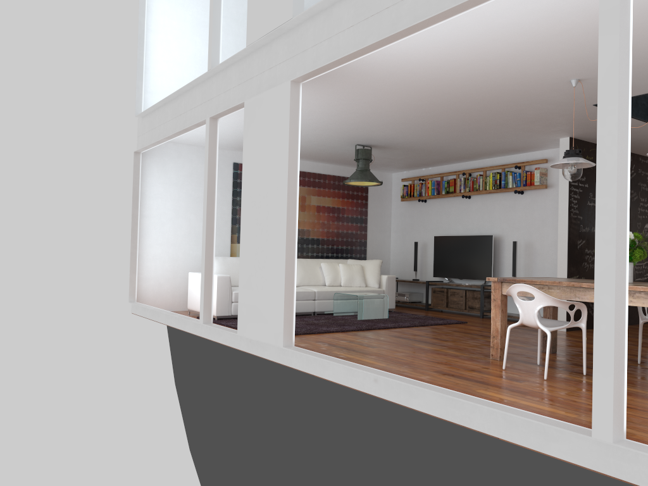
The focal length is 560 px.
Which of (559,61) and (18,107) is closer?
(559,61)

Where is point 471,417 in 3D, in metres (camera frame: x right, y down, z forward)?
(0.78, 0.92, 2.97)

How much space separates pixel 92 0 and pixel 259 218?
5708mm

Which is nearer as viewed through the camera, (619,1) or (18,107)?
(619,1)

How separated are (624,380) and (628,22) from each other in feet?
4.86

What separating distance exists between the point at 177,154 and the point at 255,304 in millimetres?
4363

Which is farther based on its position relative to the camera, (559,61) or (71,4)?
(71,4)

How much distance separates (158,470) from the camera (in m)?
8.00

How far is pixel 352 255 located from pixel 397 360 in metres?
5.44

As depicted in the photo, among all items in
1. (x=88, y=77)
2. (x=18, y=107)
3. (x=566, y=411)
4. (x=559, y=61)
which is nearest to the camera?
(x=566, y=411)

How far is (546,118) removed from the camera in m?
6.32

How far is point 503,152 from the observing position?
27.7 feet

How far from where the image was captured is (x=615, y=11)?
2310 mm

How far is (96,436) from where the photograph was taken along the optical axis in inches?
307

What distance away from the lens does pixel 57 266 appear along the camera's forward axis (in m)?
8.52

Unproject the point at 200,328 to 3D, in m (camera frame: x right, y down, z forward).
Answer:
(-1.31, 0.91, 5.94)

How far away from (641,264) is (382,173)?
4.60 meters

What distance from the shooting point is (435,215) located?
32.4 ft

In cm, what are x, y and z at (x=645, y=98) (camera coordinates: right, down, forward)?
(361, -163, 631)

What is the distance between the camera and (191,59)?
27.9 ft

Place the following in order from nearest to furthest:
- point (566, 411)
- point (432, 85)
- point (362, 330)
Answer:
1. point (566, 411)
2. point (432, 85)
3. point (362, 330)

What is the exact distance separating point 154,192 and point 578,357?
594cm

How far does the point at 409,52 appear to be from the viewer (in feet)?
14.5
